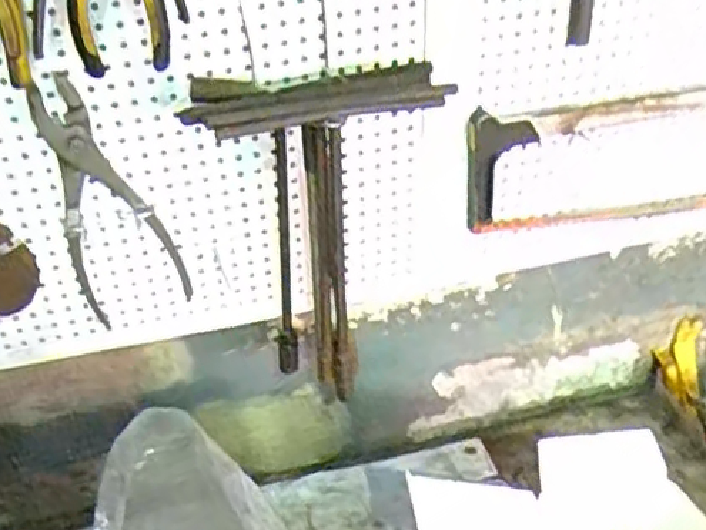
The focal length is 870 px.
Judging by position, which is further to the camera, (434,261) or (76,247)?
(434,261)

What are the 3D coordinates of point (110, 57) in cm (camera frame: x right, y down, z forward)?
(-19.0, -16.2, 67.9)

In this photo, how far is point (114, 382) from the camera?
919 millimetres

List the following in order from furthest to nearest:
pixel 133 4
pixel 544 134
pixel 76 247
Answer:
pixel 544 134 > pixel 76 247 > pixel 133 4

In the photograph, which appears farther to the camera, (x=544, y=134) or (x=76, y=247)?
(x=544, y=134)

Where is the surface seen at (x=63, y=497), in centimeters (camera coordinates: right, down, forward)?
(-34.2, 27.6, 99.7)

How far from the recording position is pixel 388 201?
0.84 m

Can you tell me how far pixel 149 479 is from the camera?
0.59 metres

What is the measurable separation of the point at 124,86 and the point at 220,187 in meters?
0.13

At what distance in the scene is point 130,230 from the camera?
777 millimetres

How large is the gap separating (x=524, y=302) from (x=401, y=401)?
0.20 m

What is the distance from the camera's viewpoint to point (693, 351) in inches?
45.00

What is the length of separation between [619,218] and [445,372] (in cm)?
27.3

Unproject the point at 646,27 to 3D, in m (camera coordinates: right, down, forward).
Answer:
(0.270, -0.218, 0.824)

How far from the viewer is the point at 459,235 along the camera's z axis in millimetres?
915

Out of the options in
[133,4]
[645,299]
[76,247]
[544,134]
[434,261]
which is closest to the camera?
[133,4]

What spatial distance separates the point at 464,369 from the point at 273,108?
0.49 meters

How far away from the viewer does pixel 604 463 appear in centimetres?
82.1

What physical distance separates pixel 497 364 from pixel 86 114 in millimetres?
596

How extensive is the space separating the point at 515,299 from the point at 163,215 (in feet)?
1.46

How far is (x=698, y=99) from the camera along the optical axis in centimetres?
86.0

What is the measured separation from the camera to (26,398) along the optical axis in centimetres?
89.4
